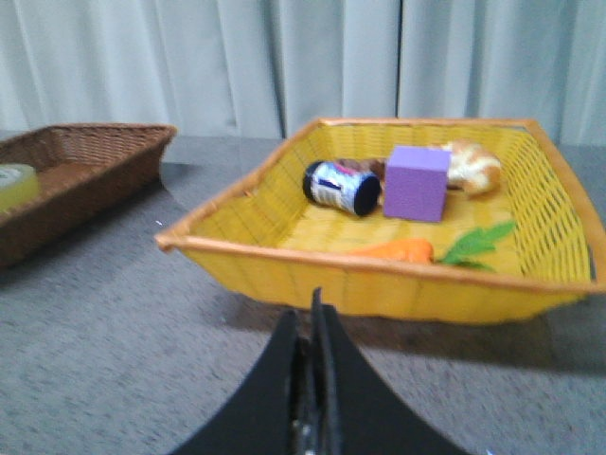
**depth from camera for the spot at (459, 283)
[centimetres] Leave out the unit.**
27.4

**What is the depth value of the spot at (458, 305)? [centimetres] Leave out the unit.**
29.6

**Give me the difference in range between the spot at (139, 26) and the spot at (125, 348), the first being farther. [centimetres] Leave out the unit.**
46.3

**depth check: the spot at (210, 327) vs the spot at (425, 180), which is farther**
spot at (425, 180)

**What's the distance from my viewpoint to the spot at (589, 408)? [centimetres] Leave out the unit.**
27.6

